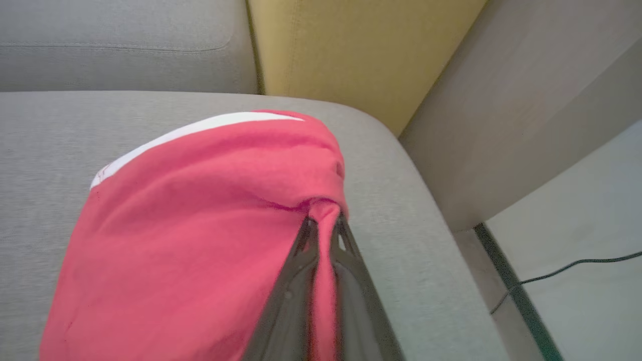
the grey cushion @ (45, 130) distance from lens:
21cm.
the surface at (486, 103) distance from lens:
40cm.
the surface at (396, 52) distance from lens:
37cm.
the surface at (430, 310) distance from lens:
20cm.
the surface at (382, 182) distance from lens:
28cm.
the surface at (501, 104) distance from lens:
38cm.
